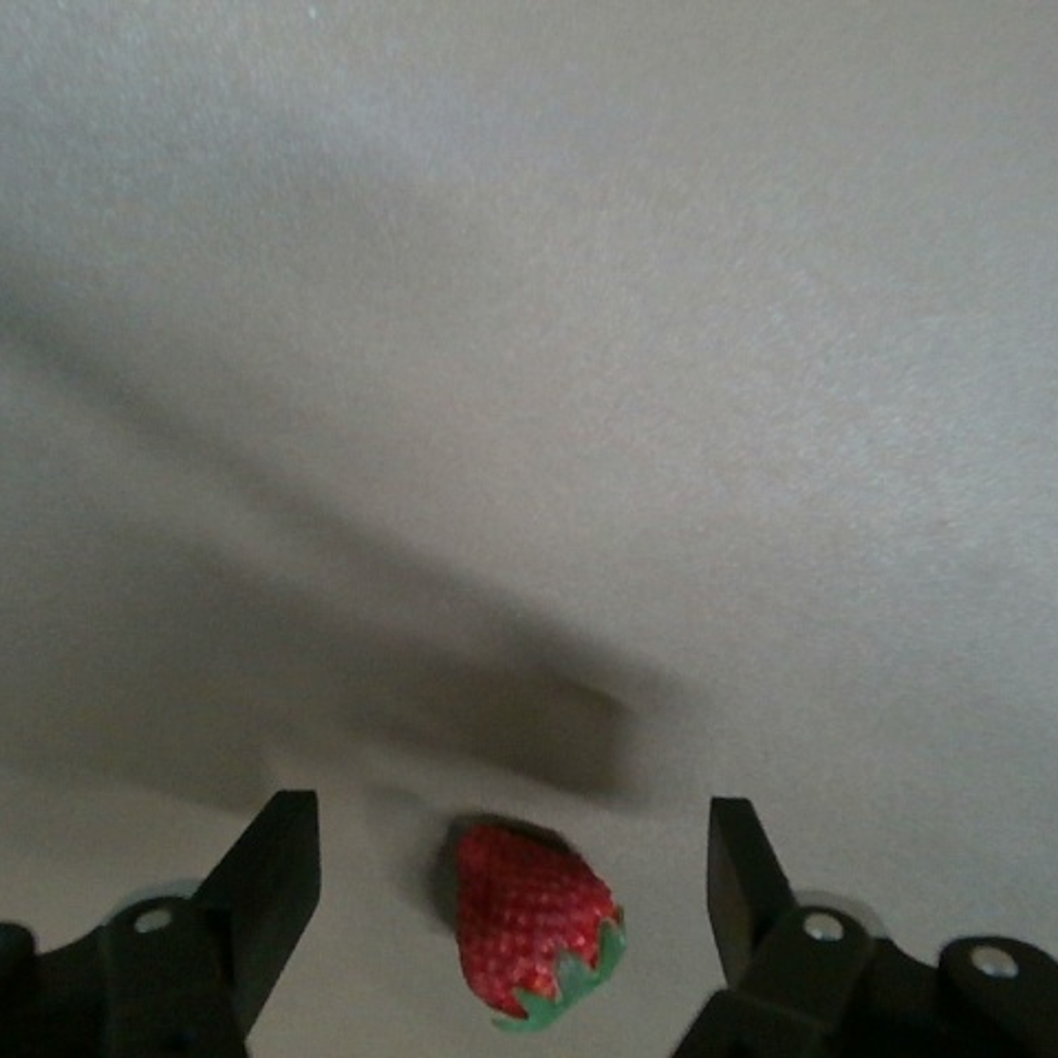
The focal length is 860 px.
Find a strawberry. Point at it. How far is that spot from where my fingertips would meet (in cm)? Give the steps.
Where the fingertips would meet: at (513, 861), depth ~ 16.4 cm
Strawberry: at (538, 915), depth ~ 15.4 cm
Ahead = object depth - fingertip depth = 15.4 - 16.4 = -1.0 cm
Right of the fingertips ~ 0.5 cm
Down from the fingertips ~ 0.6 cm
Total distance = sqrt(ahead**2 + right**2 + down**2) = sqrt((-1.0)**2 + 0.5**2 + 0.6**2) = 1.3 cm
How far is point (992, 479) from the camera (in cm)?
16.1
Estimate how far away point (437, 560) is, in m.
0.155
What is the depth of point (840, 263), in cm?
14.9
